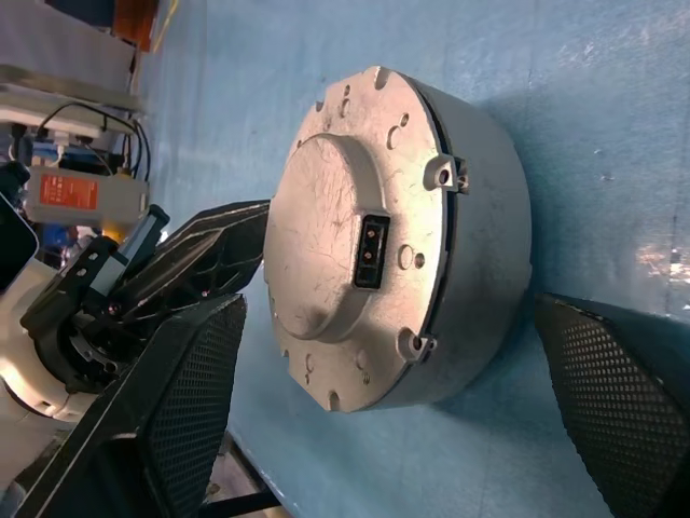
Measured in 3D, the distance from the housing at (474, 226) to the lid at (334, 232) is 0.033 m.
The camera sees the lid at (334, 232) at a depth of 0.105 m.
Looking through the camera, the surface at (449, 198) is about 0.089 m away.
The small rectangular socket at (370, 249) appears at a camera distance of 0.097 m.
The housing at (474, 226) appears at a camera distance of 0.091 m.
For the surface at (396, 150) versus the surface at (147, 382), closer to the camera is the surface at (147, 382).
